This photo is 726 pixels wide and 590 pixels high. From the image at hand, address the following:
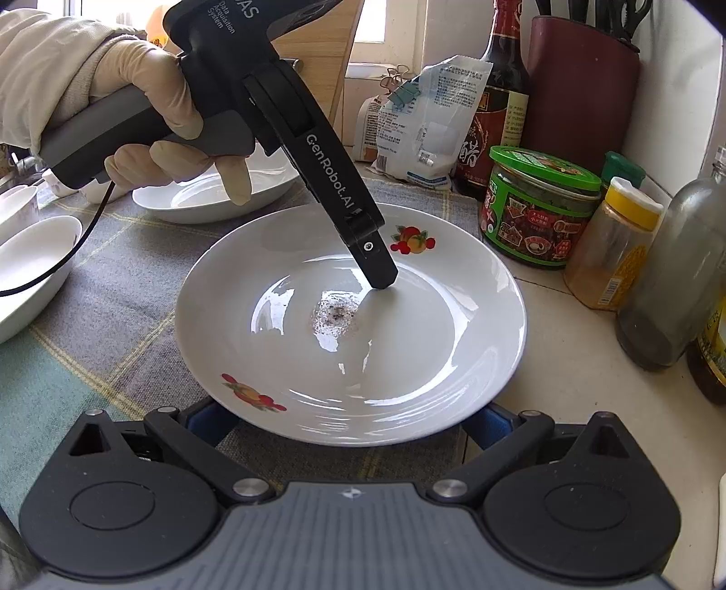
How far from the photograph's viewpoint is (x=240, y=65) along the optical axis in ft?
0.338

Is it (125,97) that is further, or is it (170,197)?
(170,197)

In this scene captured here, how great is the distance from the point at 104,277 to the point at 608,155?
1.422ft

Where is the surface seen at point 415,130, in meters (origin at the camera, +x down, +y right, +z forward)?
(-0.189, 0.067, 0.314)

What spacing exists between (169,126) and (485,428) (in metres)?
0.182

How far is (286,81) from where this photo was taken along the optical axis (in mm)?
103

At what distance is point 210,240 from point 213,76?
0.523ft

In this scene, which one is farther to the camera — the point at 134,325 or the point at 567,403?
the point at 134,325

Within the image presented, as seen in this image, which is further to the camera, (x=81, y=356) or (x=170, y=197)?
(x=170, y=197)

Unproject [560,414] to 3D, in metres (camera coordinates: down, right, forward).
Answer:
(0.056, 0.114, 0.153)

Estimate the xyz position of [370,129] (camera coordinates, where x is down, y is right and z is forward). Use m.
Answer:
(-0.224, 0.023, 0.374)

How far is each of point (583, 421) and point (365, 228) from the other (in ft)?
0.514

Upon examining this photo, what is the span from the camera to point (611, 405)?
0.505 feet

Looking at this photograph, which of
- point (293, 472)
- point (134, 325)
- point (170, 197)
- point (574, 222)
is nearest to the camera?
point (293, 472)

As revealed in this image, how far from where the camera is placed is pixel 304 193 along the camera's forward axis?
32.3 centimetres

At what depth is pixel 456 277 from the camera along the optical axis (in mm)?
189

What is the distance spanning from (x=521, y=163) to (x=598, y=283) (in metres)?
0.108

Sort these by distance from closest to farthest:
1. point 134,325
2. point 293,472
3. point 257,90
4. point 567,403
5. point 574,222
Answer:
point 257,90, point 293,472, point 567,403, point 134,325, point 574,222

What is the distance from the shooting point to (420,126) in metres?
0.310

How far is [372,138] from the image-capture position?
380 mm

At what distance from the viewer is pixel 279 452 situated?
5.32 inches

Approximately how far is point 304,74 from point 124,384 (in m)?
0.367

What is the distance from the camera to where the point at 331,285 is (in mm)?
192
